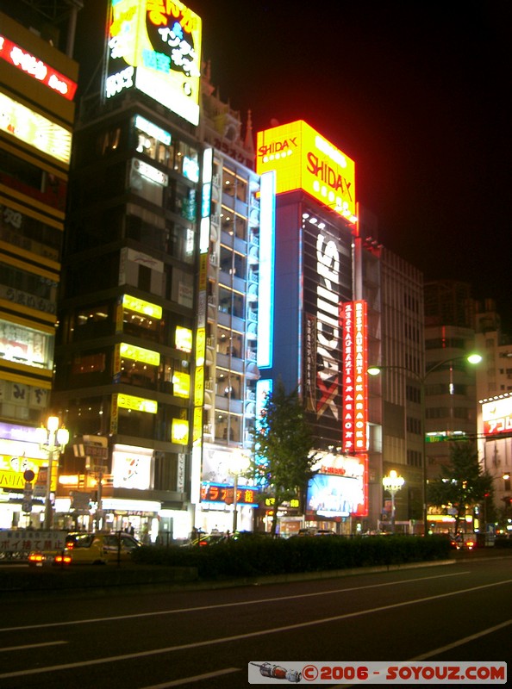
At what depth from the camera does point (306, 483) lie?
53.8 m

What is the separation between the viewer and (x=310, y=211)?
76375 mm

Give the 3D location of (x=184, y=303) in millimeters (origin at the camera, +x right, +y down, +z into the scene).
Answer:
(-5648, -3252, 59688)

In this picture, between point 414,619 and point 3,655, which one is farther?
point 414,619

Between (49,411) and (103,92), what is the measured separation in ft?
89.0

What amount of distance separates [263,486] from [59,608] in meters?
45.2

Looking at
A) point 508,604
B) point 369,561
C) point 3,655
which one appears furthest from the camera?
point 369,561

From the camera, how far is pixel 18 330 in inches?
1932

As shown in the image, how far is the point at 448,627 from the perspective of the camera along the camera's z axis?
532 inches

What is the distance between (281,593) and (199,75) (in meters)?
53.3

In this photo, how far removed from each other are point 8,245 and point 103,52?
2414 cm

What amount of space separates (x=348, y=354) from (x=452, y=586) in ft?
172

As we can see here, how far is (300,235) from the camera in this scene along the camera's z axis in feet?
242

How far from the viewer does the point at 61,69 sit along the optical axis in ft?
177

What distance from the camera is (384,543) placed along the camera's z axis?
1303 inches

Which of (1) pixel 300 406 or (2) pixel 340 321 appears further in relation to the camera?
(2) pixel 340 321

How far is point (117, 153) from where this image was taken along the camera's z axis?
2295 inches

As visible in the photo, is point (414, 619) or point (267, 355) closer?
point (414, 619)

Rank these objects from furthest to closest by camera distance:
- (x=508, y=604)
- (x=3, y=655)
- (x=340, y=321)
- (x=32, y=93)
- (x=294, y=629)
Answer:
(x=340, y=321) → (x=32, y=93) → (x=508, y=604) → (x=294, y=629) → (x=3, y=655)

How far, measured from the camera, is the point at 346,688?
8648 mm

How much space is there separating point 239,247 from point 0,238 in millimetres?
24158

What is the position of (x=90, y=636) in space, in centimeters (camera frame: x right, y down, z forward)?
(-268, 472, 1216)

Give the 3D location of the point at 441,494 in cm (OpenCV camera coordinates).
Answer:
(1821, 1475, 7369)
